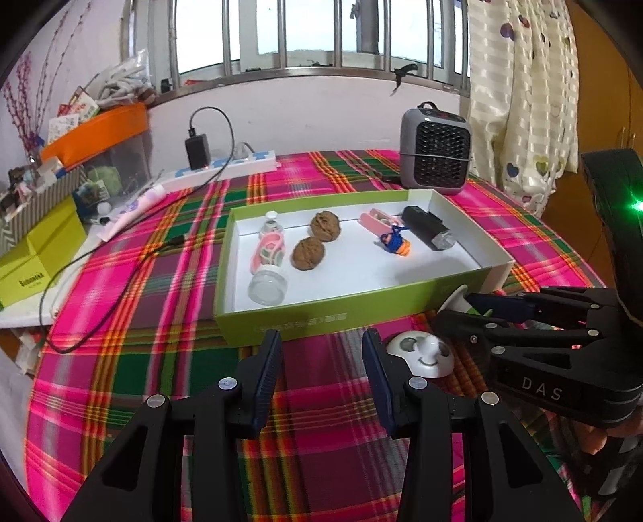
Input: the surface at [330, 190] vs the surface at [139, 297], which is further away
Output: The surface at [330, 190].
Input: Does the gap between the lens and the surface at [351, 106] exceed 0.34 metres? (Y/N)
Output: Y.
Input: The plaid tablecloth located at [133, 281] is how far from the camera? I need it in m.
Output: 0.211 metres.
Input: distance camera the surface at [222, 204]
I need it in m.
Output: 0.330 metres.
